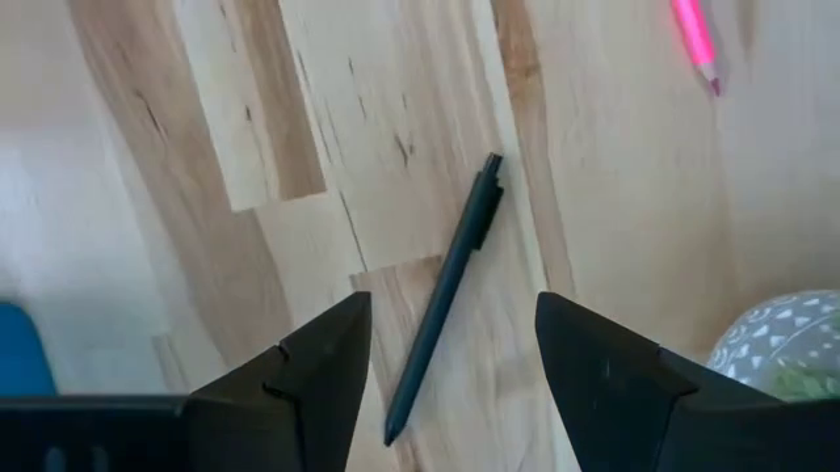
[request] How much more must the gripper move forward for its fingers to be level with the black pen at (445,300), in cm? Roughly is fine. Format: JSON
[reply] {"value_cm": 8}
